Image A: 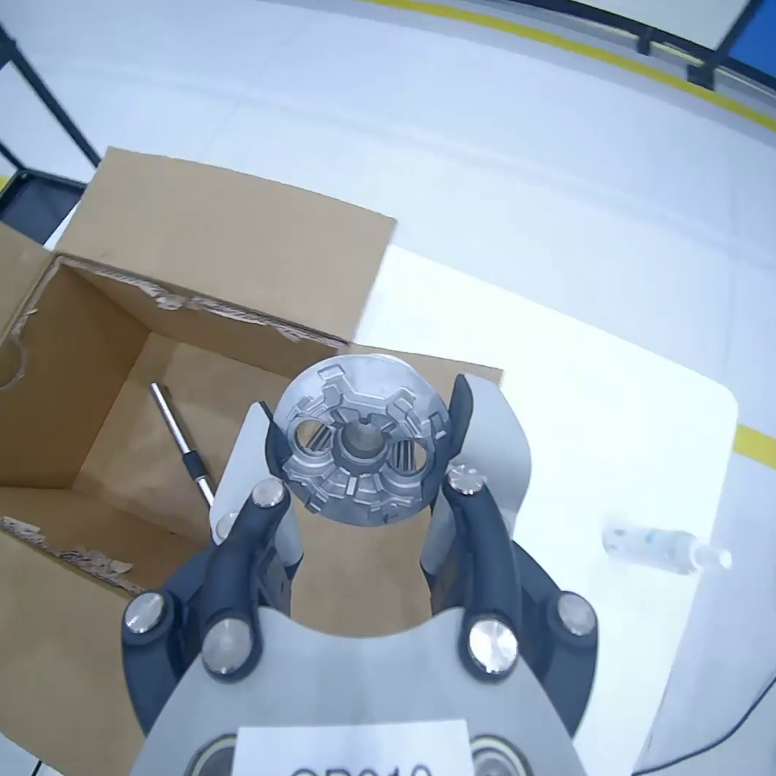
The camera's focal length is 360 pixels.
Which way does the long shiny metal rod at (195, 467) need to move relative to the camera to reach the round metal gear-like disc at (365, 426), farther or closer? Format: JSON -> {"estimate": "closer"}
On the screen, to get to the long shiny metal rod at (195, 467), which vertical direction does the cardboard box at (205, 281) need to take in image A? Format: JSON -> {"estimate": "down"}
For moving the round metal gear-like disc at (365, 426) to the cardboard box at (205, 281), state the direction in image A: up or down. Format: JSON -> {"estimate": "up"}
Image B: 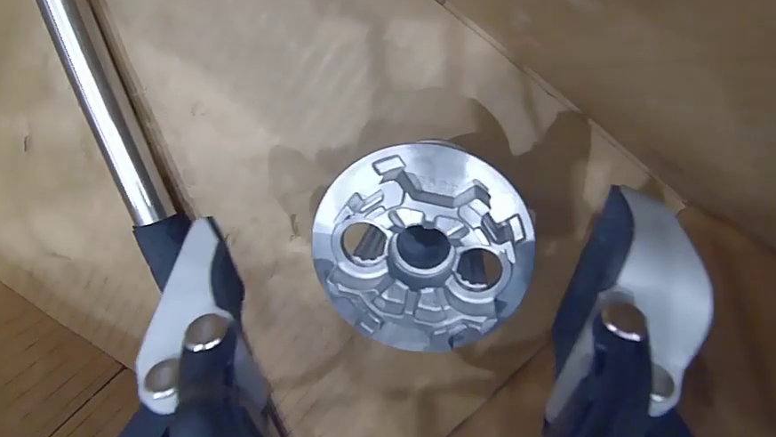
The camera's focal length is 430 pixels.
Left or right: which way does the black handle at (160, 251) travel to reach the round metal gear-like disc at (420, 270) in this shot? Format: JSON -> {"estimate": "right"}
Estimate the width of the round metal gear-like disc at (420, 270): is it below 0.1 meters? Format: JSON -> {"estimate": true}
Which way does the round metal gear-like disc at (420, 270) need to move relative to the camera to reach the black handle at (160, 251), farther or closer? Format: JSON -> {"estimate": "farther"}
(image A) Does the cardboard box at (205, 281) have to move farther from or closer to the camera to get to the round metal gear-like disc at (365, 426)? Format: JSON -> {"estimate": "closer"}
